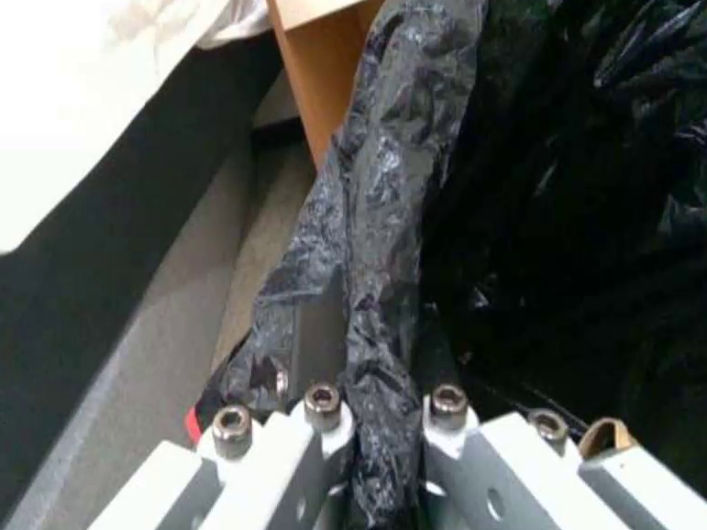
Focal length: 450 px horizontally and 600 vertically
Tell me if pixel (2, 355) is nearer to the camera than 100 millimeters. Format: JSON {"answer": false}
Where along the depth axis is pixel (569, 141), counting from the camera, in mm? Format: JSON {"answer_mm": 191}
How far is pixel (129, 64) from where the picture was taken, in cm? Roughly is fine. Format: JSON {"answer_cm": 37}
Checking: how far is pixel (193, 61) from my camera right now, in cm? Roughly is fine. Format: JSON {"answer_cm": 53}
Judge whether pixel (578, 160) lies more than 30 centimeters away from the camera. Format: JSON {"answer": false}
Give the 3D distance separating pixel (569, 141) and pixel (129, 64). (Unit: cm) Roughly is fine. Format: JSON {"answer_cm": 35}
